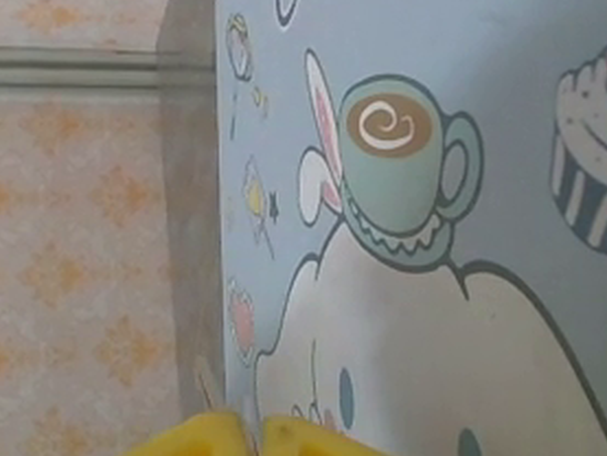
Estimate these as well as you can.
farther of the point at [117, 95] and the point at [327, 261] - the point at [117, 95]
the point at [369, 349] distance from viewpoint - 0.109 m
nearer the camera, the point at [121, 349] or the point at [531, 226] - the point at [531, 226]
3D dist the point at [12, 33] to the point at [121, 349] - 0.295 m
straight-line distance the point at [369, 349] to the point at [531, 226] - 0.036 m
depth to the point at [255, 12] - 0.141 m
the point at [12, 33] z distance from camera - 0.739 m
the point at [117, 95] ↔ the point at [327, 261] distance - 0.721 m
